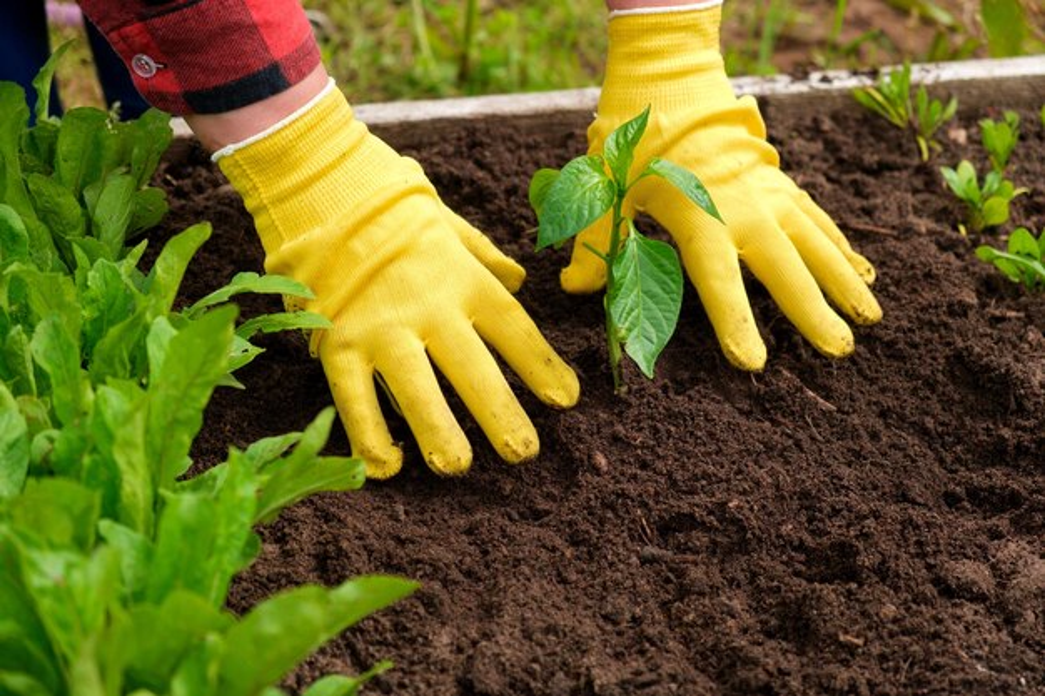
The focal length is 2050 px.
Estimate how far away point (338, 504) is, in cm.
104.9
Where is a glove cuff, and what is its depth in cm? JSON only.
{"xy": [316, 172], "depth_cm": 109.4}
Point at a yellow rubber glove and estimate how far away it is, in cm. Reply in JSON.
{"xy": [393, 287], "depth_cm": 108.7}
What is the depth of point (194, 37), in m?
1.052
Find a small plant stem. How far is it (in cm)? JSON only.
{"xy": [610, 281], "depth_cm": 106.2}
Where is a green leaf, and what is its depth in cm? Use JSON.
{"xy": [186, 391], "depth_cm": 89.2}
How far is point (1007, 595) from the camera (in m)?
0.999
